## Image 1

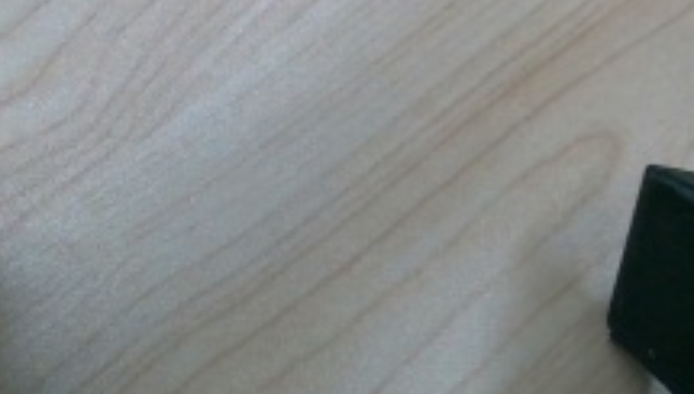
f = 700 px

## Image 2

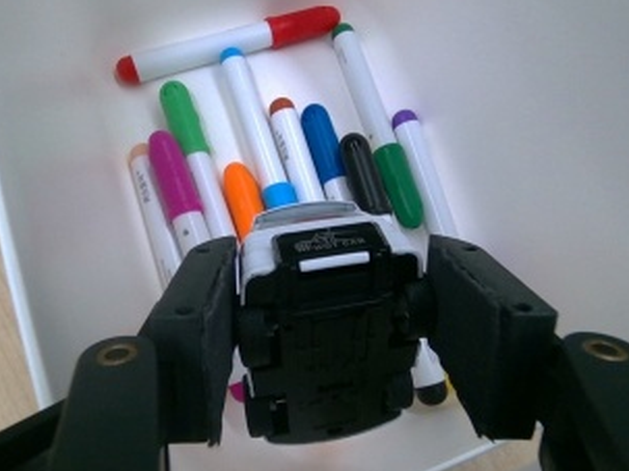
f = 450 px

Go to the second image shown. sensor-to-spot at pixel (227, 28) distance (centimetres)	26.6
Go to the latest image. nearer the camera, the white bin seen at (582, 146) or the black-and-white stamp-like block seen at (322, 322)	black-and-white stamp-like block
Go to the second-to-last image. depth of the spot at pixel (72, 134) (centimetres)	10.5
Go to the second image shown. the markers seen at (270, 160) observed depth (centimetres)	24.4
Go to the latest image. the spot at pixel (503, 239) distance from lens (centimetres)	22.9
